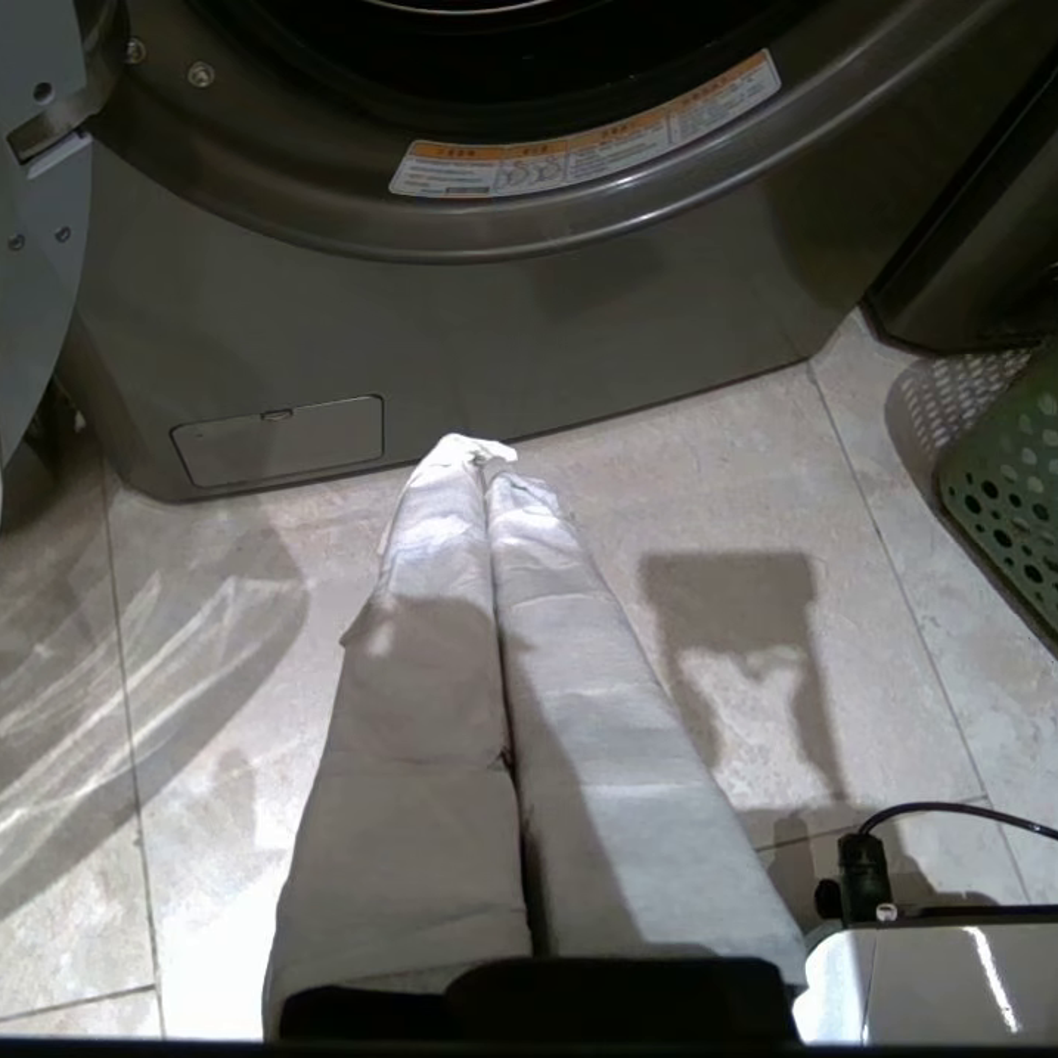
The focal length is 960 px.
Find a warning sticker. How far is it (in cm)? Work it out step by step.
Pixel: (447, 171)
Endpoints: (390, 189), (778, 88)
Size in pixels = √((778 − 390)² + (189 − 88)²) = 401 px
Physical size ≈ 23.7 cm
Depth = focal length × physical size ÷ size in pixels = 960 × 23.7 ÷ 401 = 56.7 cm
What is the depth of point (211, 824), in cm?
73.9
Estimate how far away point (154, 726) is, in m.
0.77
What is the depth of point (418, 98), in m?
0.51
